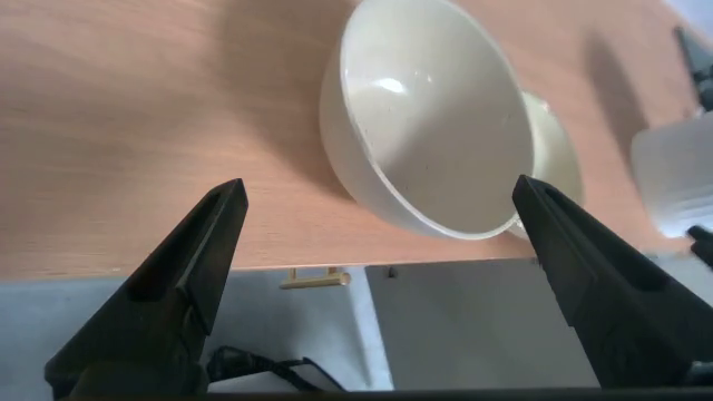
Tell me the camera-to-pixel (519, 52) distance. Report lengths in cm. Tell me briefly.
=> Approximately 40.3 cm.
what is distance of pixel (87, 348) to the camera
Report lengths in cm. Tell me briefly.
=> Depth: 6.6 cm.
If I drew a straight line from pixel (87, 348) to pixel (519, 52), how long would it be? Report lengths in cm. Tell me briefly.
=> roughly 45.5 cm
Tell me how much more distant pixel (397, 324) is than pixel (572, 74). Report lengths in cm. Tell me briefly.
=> About 42.5 cm further away.
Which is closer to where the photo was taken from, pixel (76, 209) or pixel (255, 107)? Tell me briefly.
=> I'd say pixel (76, 209).
